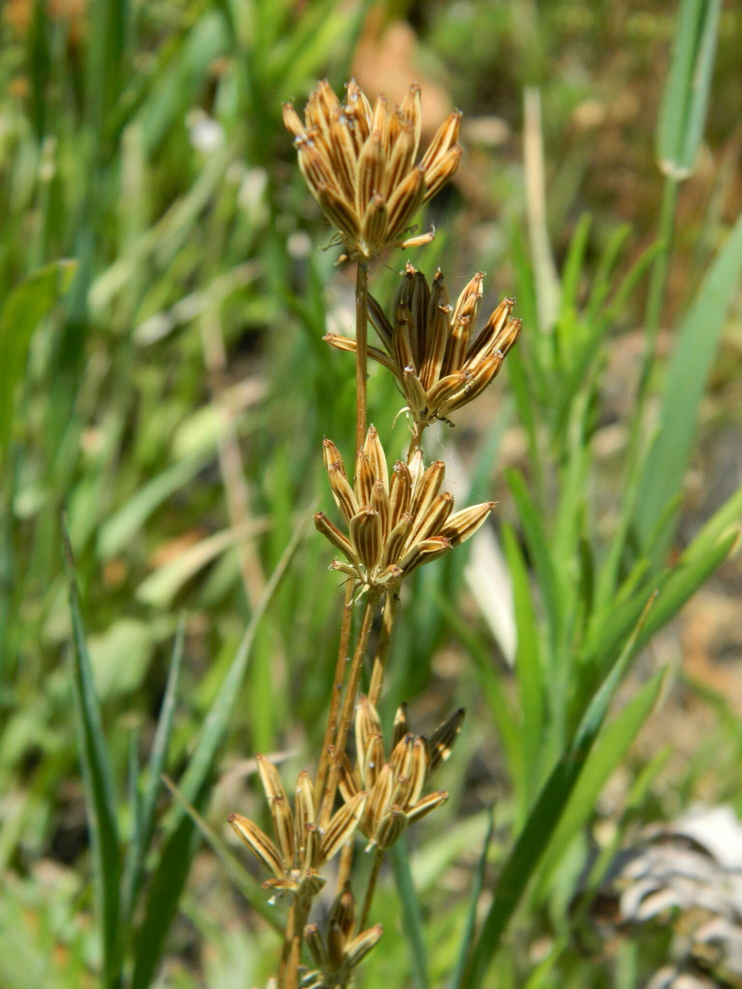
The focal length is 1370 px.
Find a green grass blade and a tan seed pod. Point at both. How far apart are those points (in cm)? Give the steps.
Green grass blade: pixel (151, 780), depth ≈ 18.7 cm
Tan seed pod: pixel (365, 731), depth ≈ 15.1 cm
Difference in the image plane ≈ 3.2 cm
Depth difference = 18.7 − 15.1 = 3.6 cm
Straight-line distance = √(difference in the image plane² + depth difference²) = √(3.2² + 3.6²) = 4.8 cm
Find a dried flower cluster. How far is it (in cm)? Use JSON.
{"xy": [437, 343], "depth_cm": 14.2}
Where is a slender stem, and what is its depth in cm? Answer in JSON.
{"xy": [348, 706], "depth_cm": 14.2}
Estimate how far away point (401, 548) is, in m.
0.14
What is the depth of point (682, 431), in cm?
22.9
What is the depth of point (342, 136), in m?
0.14
